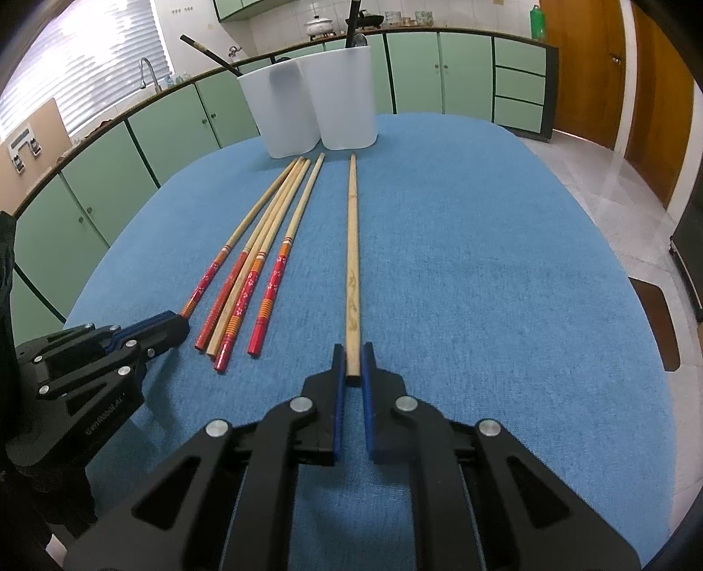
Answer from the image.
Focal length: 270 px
A string stretched from point x=549, y=417 to point x=323, y=317 would measure 12.7 cm.
The estimated distance from point x=334, y=429 to point x=234, y=135 is 192.2 cm.
Comparing point x=323, y=317 with point x=549, y=417, the object at greater depth is point x=323, y=317.
Out of point x=422, y=152 and point x=424, y=221, the one further from the camera is point x=422, y=152.
Depth comparison of point x=280, y=440 and point x=234, y=135: the farther is point x=234, y=135.
The distance of point x=424, y=221 from point x=422, y=152 is about 12.5 cm.
The distance between the lens and point x=334, y=429 is 7.0 cm.
